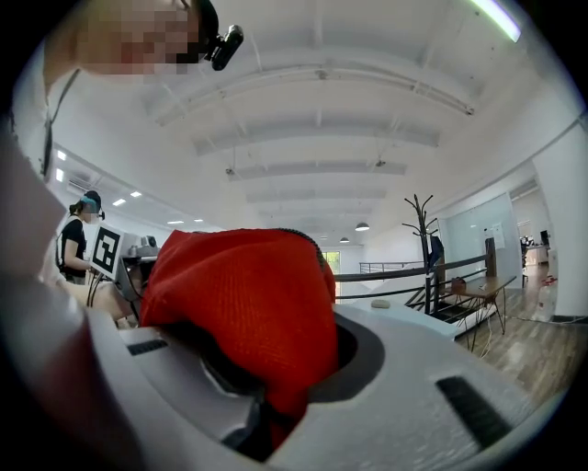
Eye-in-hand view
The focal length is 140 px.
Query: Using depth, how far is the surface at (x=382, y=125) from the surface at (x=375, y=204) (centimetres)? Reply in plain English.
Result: Measured in 3D, the distance from the surface at (x=382, y=125) to the surface at (x=375, y=204) is 386.0 centimetres.
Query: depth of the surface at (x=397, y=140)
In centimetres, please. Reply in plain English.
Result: Looking through the camera, the surface at (x=397, y=140) is about 227.7 centimetres away.
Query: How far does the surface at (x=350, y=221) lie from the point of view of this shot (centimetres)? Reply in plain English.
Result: From where the picture was taken, the surface at (x=350, y=221) is about 692.5 centimetres away.
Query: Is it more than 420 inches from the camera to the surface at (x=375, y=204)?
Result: nope
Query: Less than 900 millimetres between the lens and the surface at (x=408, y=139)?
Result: nope
